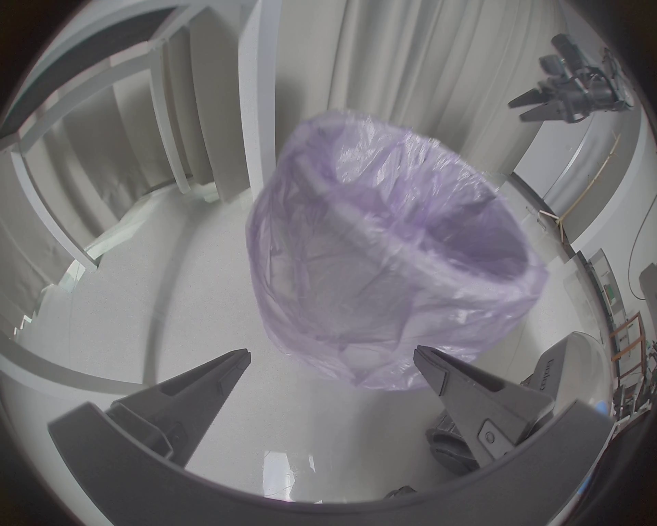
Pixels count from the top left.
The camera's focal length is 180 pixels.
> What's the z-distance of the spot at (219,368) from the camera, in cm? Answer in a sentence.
Relative to the camera, the spot at (219,368) sits at a depth of 6.5 centimetres.
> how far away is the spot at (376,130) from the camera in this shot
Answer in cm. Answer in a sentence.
The z-distance from the camera to the spot at (376,130) is 18.1 centimetres.
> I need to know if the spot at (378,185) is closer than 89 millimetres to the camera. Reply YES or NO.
NO.
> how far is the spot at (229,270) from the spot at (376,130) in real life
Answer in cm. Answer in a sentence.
A straight line from the spot at (376,130) to the spot at (229,270) would be 32.8 centimetres long.
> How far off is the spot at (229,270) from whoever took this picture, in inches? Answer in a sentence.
Relative to the camera, the spot at (229,270) sits at a depth of 12.2 inches.
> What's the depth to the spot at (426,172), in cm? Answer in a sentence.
From the viewpoint of this photo, the spot at (426,172) is 19.9 centimetres away.
